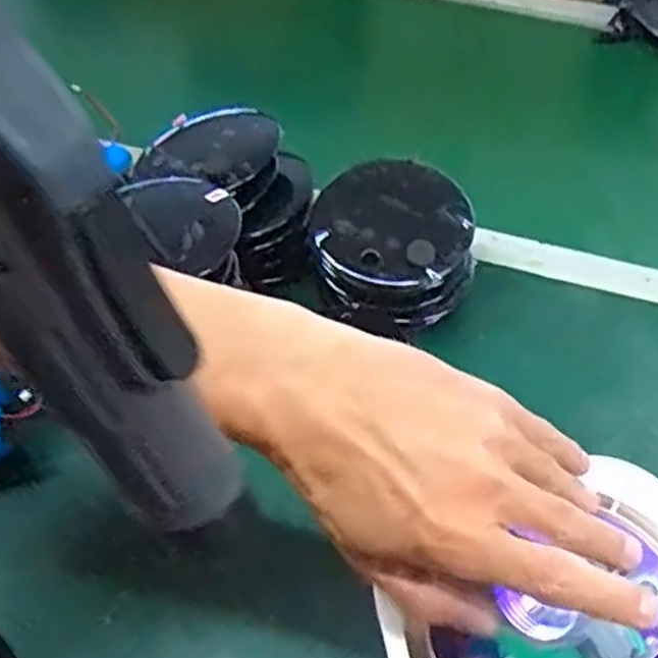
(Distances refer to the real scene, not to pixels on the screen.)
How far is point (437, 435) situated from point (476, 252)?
1.142ft

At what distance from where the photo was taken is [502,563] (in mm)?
231

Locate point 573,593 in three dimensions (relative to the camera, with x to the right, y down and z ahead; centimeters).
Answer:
(7.9, 8.5, 22.6)

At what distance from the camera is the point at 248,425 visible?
26.5cm

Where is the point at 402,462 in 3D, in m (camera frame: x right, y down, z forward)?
(0.026, 0.045, 0.246)

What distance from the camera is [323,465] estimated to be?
258 millimetres

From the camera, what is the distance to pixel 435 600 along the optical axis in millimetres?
254

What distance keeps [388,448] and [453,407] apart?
1.13 inches

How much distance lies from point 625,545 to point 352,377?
126mm

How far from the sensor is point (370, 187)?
1.647 feet

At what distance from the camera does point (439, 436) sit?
9.80 inches

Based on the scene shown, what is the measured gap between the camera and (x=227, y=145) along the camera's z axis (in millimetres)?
558

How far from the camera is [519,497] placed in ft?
0.81

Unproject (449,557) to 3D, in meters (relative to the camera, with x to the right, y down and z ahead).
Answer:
(0.040, 0.075, 0.238)

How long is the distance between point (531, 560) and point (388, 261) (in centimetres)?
28.8

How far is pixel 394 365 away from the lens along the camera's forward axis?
0.894ft
